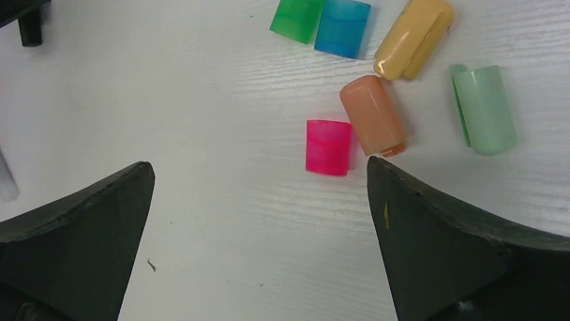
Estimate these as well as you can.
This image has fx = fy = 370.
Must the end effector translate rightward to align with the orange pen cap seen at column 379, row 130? Yes
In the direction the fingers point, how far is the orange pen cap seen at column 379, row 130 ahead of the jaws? 0.037 m.
